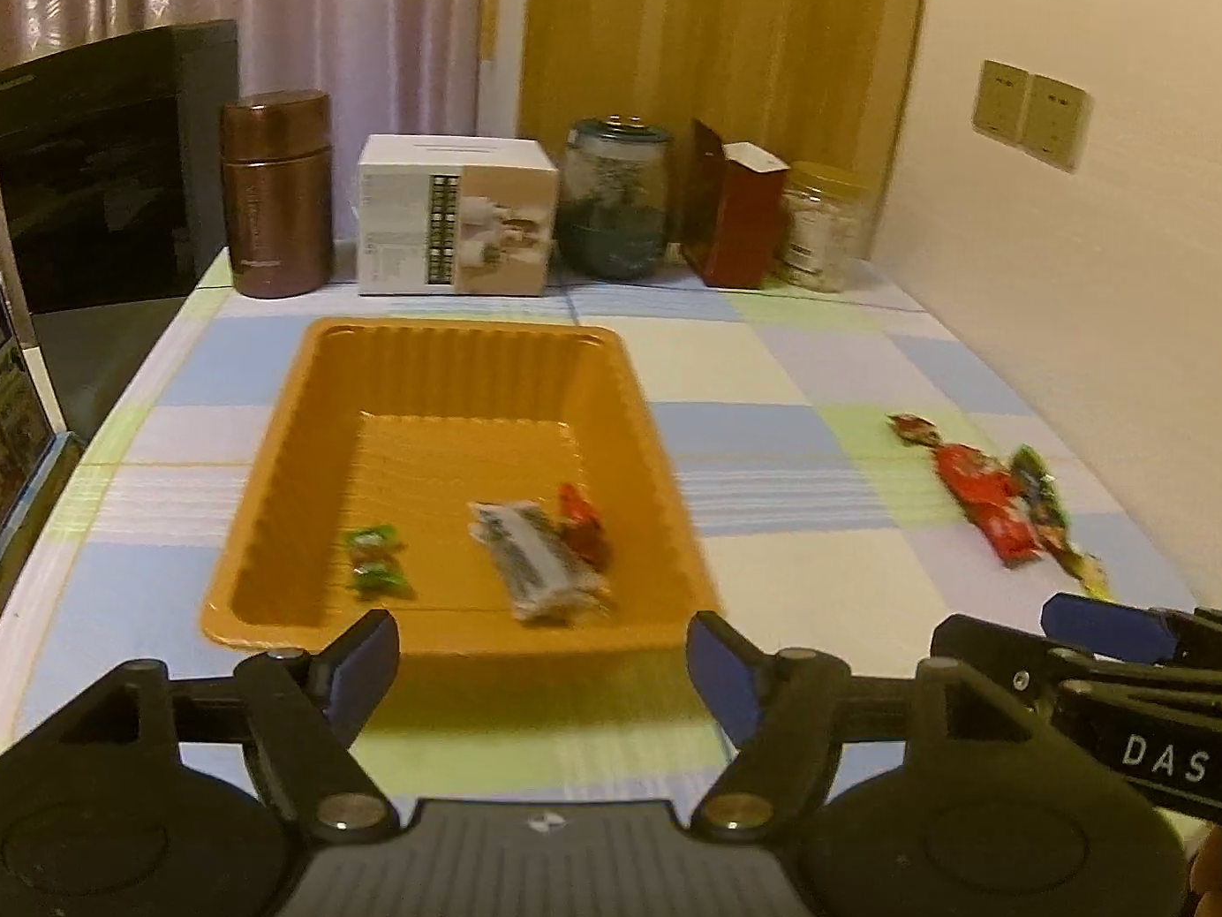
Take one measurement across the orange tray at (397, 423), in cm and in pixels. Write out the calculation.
Real size ≈ 20.9 cm
Edge pixels: (248, 486), (678, 496)
Apparent size = √((678 − 248)² + (496 − 486)²) = 430 px
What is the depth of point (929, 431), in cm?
47.6
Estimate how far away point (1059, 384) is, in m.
0.514
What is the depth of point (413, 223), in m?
0.565
